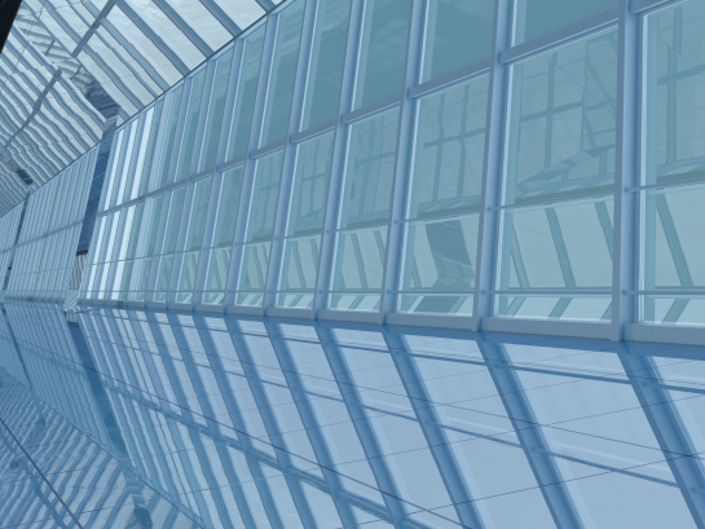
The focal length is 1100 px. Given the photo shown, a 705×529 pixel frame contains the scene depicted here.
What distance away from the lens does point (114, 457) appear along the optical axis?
18.9ft

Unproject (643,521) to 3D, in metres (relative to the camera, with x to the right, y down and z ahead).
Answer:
(0.81, 0.67, 3.64)

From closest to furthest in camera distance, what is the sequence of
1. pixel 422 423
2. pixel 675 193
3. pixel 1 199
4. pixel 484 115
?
1. pixel 422 423
2. pixel 484 115
3. pixel 675 193
4. pixel 1 199

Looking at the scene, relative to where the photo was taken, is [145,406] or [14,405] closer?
[145,406]

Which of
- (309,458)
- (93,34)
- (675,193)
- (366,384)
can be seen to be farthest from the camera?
(675,193)

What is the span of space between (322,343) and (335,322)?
229 cm

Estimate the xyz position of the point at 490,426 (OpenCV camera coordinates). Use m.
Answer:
(0.59, 0.65, 5.44)

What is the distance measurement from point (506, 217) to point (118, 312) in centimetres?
1818

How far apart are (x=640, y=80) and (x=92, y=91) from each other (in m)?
14.3

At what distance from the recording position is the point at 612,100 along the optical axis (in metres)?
42.9

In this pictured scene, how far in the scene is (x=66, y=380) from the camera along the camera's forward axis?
32.1 feet

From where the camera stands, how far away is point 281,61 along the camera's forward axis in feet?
115

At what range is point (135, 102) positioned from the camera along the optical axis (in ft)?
83.3

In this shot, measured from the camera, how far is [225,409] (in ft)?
22.8

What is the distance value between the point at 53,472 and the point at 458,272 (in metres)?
30.1

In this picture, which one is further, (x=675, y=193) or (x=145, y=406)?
(x=675, y=193)

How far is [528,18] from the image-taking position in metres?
41.1

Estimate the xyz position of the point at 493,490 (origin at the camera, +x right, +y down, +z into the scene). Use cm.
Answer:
(46, 70, 422)

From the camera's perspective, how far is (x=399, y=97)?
12231 millimetres

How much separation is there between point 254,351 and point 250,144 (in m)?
7.56

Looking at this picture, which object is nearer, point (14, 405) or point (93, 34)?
point (14, 405)

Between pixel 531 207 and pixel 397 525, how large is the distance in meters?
35.3

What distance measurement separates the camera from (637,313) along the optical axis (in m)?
8.09
